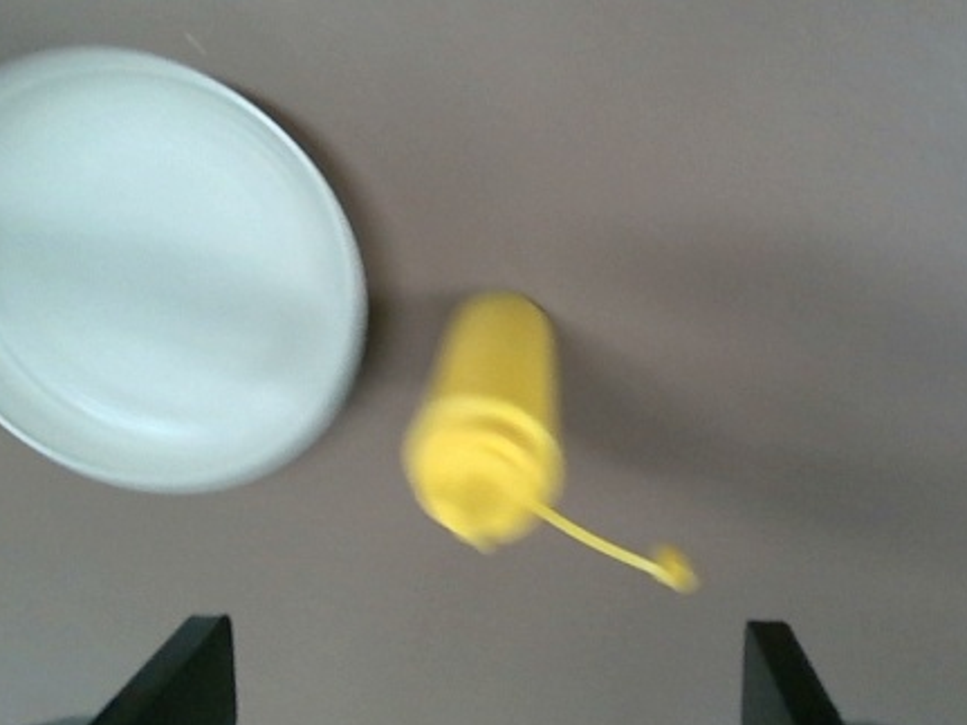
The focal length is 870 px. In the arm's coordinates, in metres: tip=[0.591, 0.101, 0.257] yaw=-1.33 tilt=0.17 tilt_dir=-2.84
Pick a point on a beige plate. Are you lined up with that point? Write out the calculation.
Beige plate: pixel (131, 263)
Going straight down, the gripper lands at: (519, 304)
Gap right in the image: about -0.177 m
Gap up in the image: about 0.020 m
Image right, in the arm's axes = (cos(yaw), sin(yaw)) = (cos(-1.33), sin(-1.33)) = (0.238, -0.971)
Image up, in the arm's axes = (-sin(yaw), cos(yaw)) = (0.971, 0.238)
Move = gap right * image right + gap up * image up = -0.177 * (0.238, -0.971) + 0.020 * (0.971, 0.238) = (-0.023, 0.177) m
Goal = tip + move = (0.591, 0.101) + (-0.023, 0.177) = (0.568, 0.278) m
Distance to move = sqrt((-0.023)^2 + 0.177^2) = 0.178 m
Lined up (within 0.02 m)? 0.178 >= 0.02, so no
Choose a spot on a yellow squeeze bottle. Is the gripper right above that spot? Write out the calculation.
Yellow squeeze bottle: pixel (485, 414)
Going straight down, the gripper lands at: (519, 304)
Gap right in the image: about -0.010 m
Gap up in the image: about -0.013 m
Image right, in the arm's axes = (cos(yaw), sin(yaw)) = (cos(-1.33), sin(-1.33)) = (0.238, -0.971)
Image up, in the arm's axes = (-sin(yaw), cos(yaw)) = (0.971, 0.238)
Move = gap right * image right + gap up * image up = -0.010 * (0.238, -0.971) + (-0.013) * (0.971, 0.238) = (-0.015, 0.007) m
Goal = tip + move = (0.591, 0.101) + (-0.015, 0.007) = (0.576, 0.108) m
Distance to move = sqrt((-0.015)^2 + 0.007^2) = 0.017 m
Lined up (within 0.02 m)? 0.017 < 0.02, so yes
